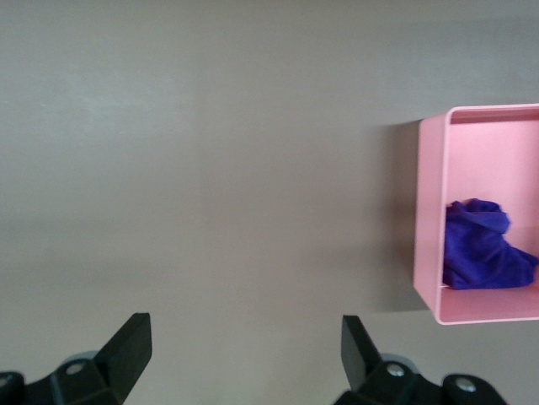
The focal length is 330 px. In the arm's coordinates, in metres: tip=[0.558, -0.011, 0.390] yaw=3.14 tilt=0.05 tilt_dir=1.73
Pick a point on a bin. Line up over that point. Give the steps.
Bin: pixel (429, 253)
Going straight down, the gripper lands at: (261, 201)
Offset right in the picture ≈ 0.265 m
Offset up in the picture ≈ -0.080 m
Picture right, in the arm's axes = (cos(yaw), sin(yaw)) = (cos(3.14), sin(3.14)) = (-1.000, 0.002)
Picture up, in the arm's axes = (-sin(yaw), cos(yaw)) = (-0.002, -1.000)
Move = offset right * picture right + offset up * picture up = 0.265 * (-1.000, 0.002) + (-0.080) * (-0.002, -1.000) = (-0.265, 0.081) m
Goal = tip + move = (0.558, -0.011) + (-0.265, 0.081) = (0.293, 0.070) m
Distance to move = sqrt((-0.265)^2 + 0.081^2) = 0.277 m
Already lined up (within 0.02 m)? 0.277 >= 0.02, so no
